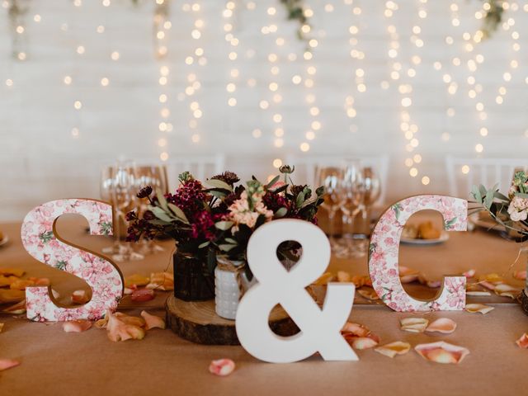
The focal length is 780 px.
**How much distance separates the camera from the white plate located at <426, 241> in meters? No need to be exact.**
1.7 meters

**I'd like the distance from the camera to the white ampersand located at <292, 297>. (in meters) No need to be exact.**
1.2 meters

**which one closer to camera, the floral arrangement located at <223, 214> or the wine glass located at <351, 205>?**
The floral arrangement

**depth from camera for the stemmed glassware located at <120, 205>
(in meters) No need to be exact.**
1.7 meters

